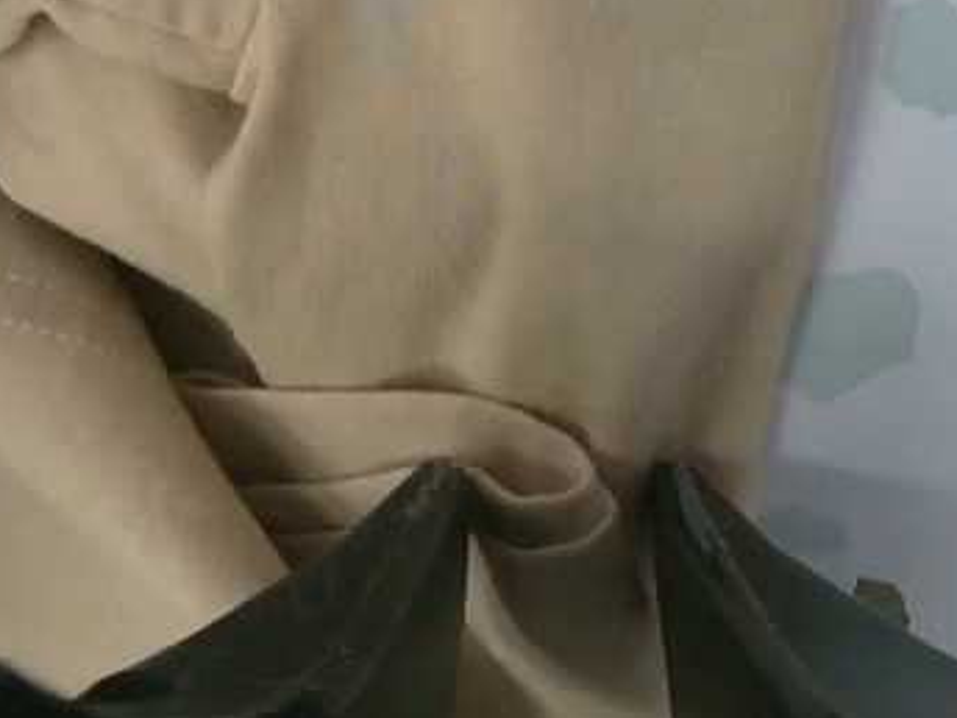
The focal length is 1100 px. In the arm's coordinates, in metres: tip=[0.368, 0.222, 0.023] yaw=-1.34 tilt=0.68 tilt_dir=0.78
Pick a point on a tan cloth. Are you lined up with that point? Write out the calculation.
Tan cloth: pixel (382, 1)
Spot straight below the gripper: (557, 482)
Offset right in the picture ≈ -0.017 m
Offset up in the picture ≈ 0.063 m
Picture right, in the arm's axes = (cos(yaw), sin(yaw)) = (cos(-1.34), sin(-1.34)) = (0.229, -0.973)
Picture up, in the arm's axes = (-sin(yaw), cos(yaw)) = (0.973, 0.229)
Move = offset right × picture right + offset up × picture up = -0.017 × (0.229, -0.973) + 0.063 × (0.973, 0.229) = (0.057, 0.031) m
Target = tip + move = (0.368, 0.222) + (0.057, 0.031) = (0.425, 0.253) m
Distance to move = √(0.057² + 0.031²) = 0.065 m
Lined up (within 0.02 m)? 0.065 ≥ 0.02, so no
